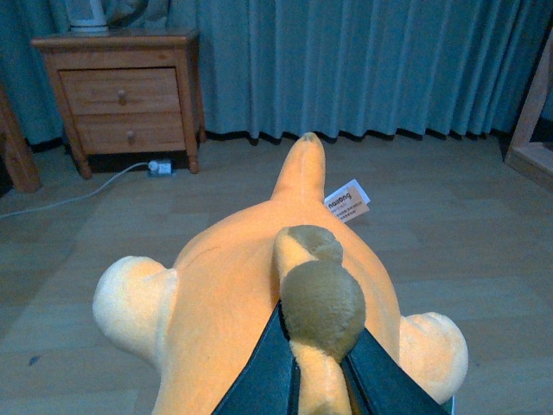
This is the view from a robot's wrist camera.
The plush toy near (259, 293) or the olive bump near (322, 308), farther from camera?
The more distant is the plush toy.
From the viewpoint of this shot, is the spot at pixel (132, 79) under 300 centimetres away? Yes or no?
yes
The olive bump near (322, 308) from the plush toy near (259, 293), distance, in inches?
Estimated: 1.5 inches.
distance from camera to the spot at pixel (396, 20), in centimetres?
About 138.0 centimetres.
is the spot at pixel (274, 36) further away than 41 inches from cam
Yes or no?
yes
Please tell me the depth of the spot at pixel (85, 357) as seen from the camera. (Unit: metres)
Estimated at 0.699 metres.
